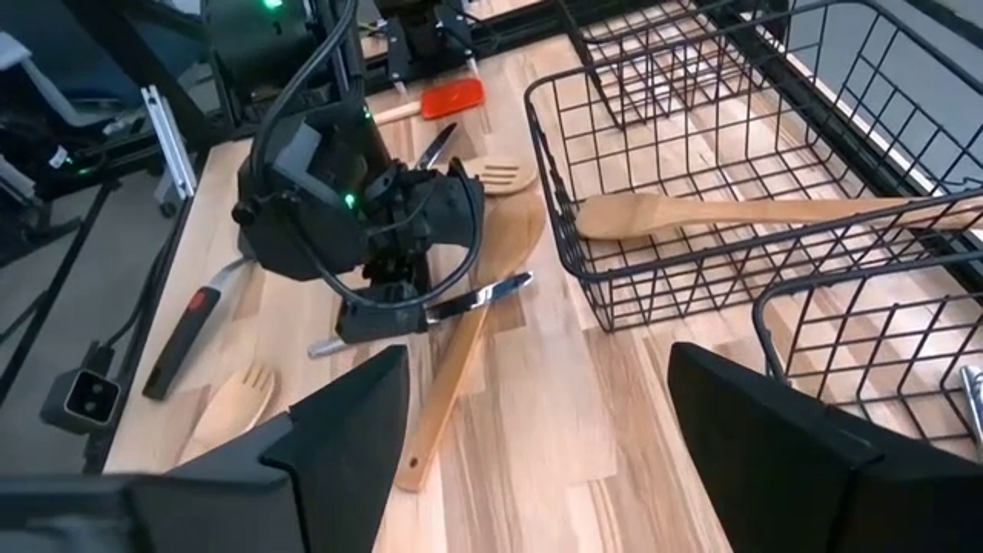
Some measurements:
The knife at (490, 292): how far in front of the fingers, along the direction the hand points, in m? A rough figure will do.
About 0.32 m.
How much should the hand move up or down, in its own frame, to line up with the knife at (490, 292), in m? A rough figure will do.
0.12 m down.
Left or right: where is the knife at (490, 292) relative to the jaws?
Left.
